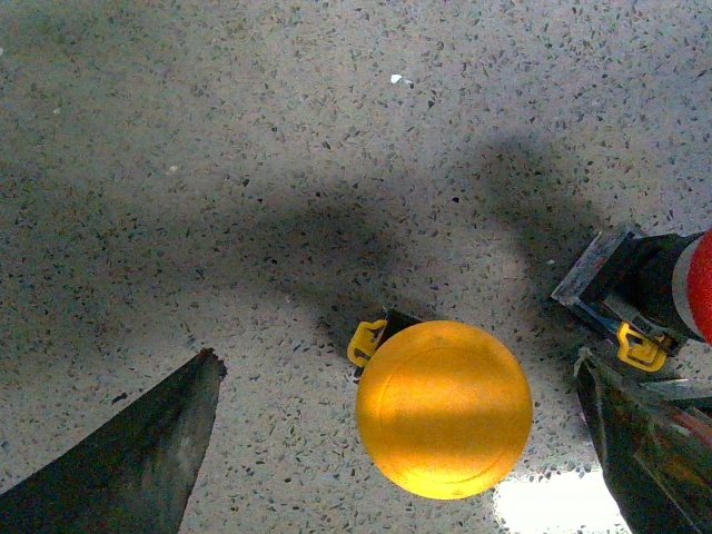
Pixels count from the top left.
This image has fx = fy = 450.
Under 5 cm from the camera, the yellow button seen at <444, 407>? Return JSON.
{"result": false}
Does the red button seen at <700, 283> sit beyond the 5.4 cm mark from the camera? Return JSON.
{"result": true}
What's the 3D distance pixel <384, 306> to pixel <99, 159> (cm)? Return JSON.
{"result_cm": 13.2}
